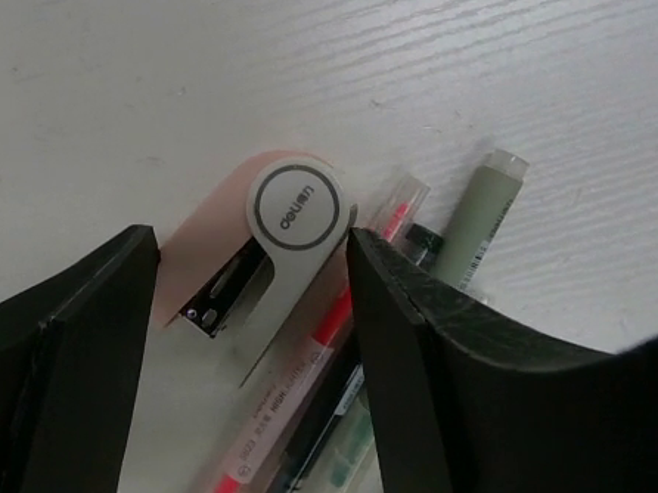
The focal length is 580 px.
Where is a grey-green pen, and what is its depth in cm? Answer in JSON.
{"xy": [496, 182], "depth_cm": 15.5}
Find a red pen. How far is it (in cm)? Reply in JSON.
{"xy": [260, 434], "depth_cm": 16.8}
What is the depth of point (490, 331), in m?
0.080
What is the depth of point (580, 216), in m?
0.159
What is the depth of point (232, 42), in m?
0.169
